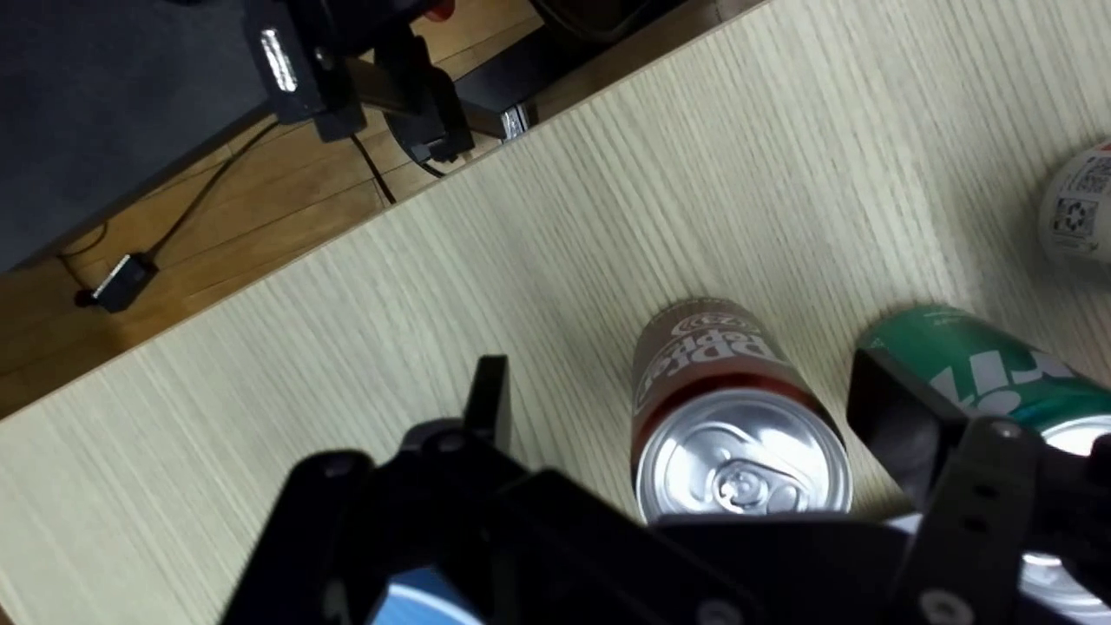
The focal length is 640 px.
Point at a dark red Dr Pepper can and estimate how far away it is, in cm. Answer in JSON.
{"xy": [712, 365], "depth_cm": 17.2}
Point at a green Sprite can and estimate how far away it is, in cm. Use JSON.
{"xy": [989, 365], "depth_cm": 18.6}
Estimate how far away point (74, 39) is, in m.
0.250
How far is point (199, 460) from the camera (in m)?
0.308
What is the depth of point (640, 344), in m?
0.253
